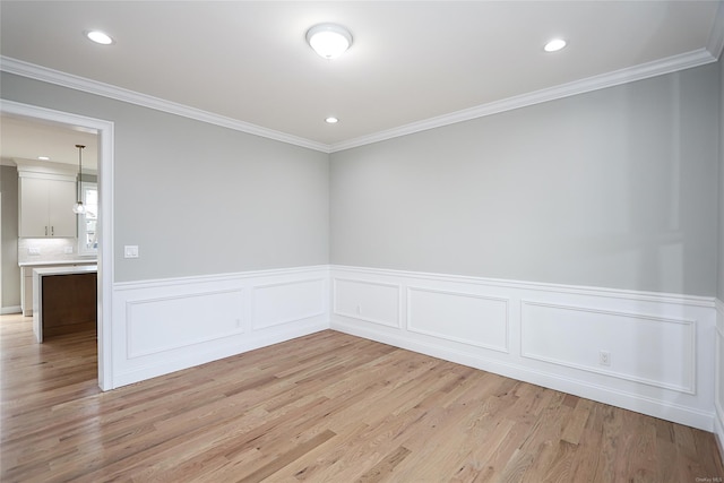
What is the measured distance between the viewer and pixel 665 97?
2.65 meters

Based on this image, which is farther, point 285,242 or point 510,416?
point 285,242

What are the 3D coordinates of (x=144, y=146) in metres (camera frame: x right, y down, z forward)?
(-2.12, -0.92, 3.35)

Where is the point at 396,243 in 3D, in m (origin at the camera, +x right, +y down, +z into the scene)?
(0.44, 0.03, 4.39)

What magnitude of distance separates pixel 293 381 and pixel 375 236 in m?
2.10

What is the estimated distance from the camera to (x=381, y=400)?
2.94 metres

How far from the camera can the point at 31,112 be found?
2744 millimetres

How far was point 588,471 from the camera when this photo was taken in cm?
207

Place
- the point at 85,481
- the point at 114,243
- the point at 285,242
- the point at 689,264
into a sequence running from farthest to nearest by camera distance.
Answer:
the point at 285,242, the point at 114,243, the point at 689,264, the point at 85,481

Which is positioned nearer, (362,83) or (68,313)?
(362,83)

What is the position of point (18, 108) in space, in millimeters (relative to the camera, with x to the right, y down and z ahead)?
(-2680, -1042, 2684)

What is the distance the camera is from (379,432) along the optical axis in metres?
2.47

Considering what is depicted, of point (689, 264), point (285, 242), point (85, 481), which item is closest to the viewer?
point (85, 481)

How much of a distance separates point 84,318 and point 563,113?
21.9ft

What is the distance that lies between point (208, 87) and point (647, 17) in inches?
129

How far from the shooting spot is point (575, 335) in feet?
10.0

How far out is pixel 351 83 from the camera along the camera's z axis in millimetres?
3027

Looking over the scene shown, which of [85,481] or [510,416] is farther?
[510,416]

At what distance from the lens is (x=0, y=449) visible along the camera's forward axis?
2.25 metres

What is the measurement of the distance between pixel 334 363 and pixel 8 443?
2536 millimetres

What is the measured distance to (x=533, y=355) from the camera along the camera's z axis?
328 cm

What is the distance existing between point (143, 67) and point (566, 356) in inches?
171

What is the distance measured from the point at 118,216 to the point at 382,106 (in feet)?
9.09
